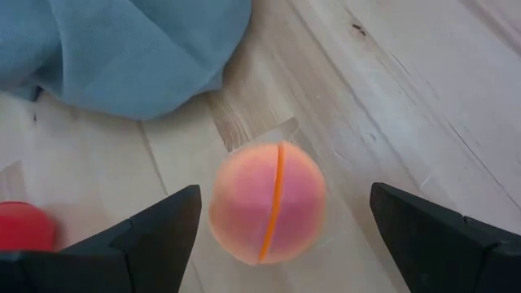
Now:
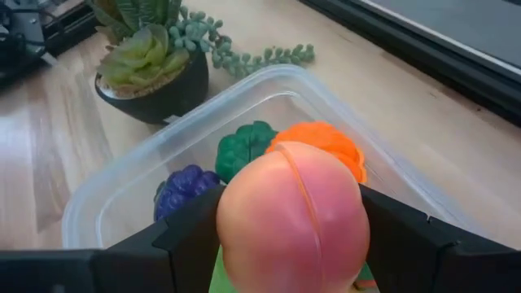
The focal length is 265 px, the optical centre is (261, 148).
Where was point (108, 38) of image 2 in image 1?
out of view
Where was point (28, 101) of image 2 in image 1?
out of view
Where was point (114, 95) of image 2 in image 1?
out of view
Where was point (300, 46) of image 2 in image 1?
out of view
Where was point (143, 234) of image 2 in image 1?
on the gripper
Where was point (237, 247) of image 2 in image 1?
moved
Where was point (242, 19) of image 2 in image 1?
out of view
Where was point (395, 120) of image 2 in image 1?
out of view
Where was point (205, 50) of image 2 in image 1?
out of view
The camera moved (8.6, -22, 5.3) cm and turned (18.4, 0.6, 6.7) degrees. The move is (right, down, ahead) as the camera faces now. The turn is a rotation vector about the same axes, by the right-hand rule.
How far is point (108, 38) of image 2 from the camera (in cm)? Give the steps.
Same point in image 1: out of view, so can't triangulate
Depth by eye ≈ 23.9 cm
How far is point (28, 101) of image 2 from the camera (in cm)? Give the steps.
Same point in image 1: out of view, so can't triangulate
Depth by eye ≈ 35.8 cm
